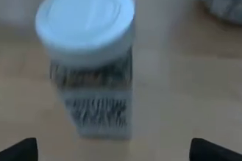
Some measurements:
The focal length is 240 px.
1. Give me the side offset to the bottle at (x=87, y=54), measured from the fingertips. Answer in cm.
1.2 cm left to line up with the bottle at (x=87, y=54).
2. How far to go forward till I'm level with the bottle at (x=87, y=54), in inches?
0.2 in more.
